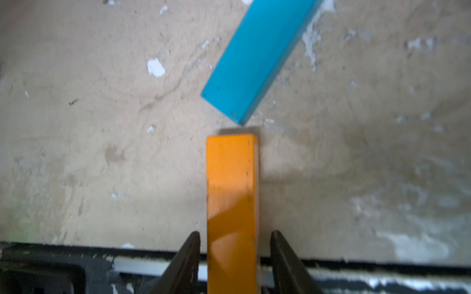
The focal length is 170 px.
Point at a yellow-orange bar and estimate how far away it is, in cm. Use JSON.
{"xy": [231, 151], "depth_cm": 8.8}
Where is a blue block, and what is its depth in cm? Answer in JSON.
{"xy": [273, 23], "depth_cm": 8.5}
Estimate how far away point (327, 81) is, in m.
0.091
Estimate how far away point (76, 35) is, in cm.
15.1
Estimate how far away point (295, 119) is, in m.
0.096
